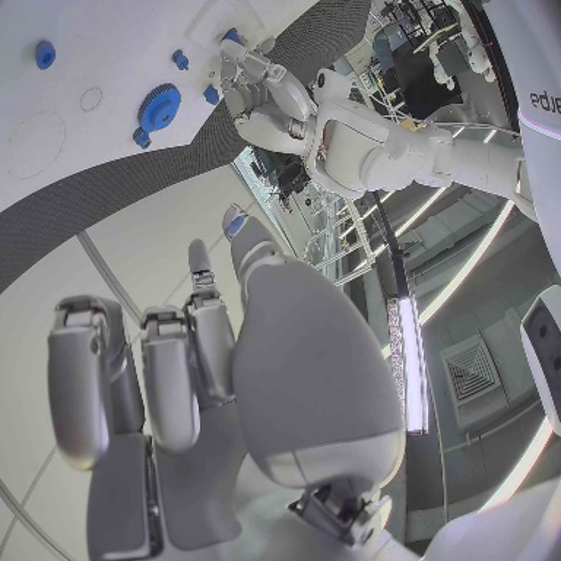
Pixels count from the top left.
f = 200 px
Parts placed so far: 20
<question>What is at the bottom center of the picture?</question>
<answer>A grey robot hand</answer>
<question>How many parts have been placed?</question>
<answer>20 parts</answer>
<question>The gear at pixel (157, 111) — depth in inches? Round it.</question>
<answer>7 inches</answer>
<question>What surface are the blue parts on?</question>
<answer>They are on a white tabletop.</answer>
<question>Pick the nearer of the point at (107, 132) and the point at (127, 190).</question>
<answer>The point at (107, 132)</answer>
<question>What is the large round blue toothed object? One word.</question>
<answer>Gear</answer>
